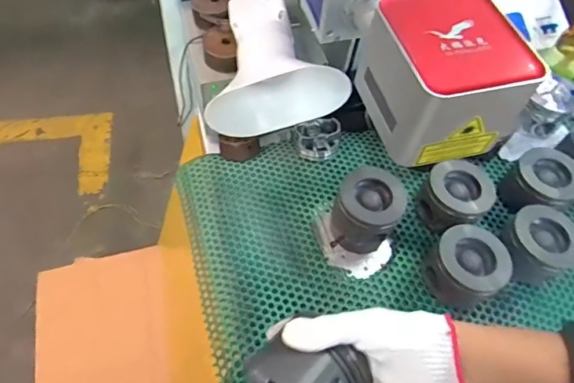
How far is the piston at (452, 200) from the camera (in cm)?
68.5
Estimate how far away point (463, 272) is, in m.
0.591
